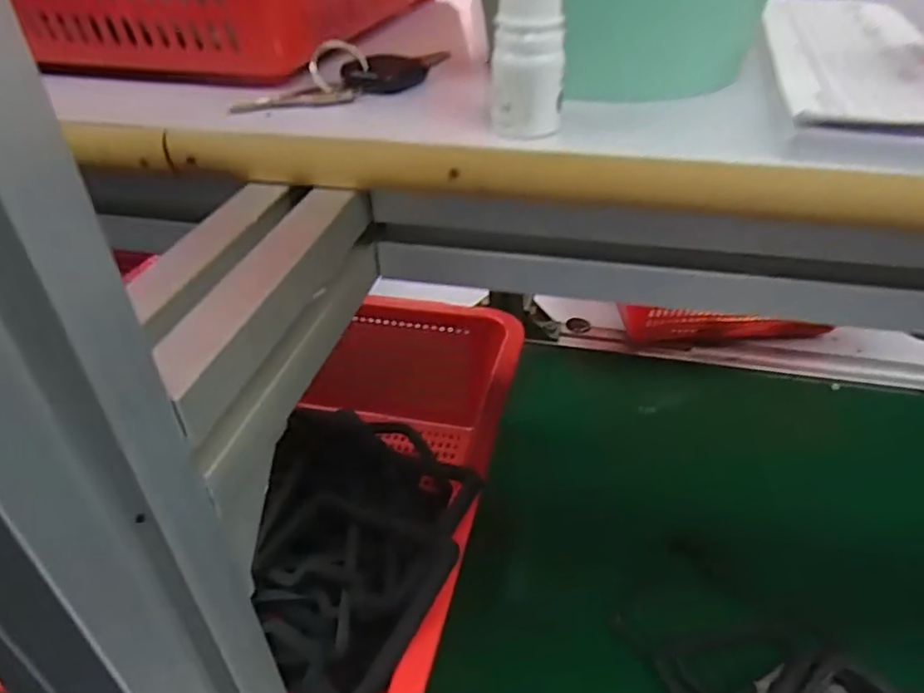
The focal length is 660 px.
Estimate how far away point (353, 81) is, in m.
0.24
